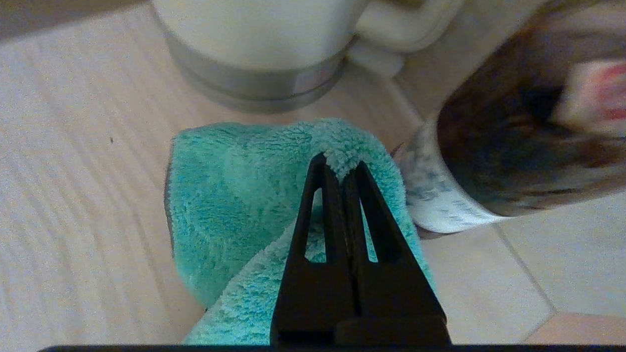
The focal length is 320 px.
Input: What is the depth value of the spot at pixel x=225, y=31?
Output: It's 0.170 m away.
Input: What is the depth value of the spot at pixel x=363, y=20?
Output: It's 0.192 m away.
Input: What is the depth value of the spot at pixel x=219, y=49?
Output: It's 0.182 m away.
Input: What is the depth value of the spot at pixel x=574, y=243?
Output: It's 0.182 m away.
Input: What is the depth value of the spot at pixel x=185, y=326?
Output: It's 0.196 m away.
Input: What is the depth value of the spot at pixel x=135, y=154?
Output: It's 0.228 m away.
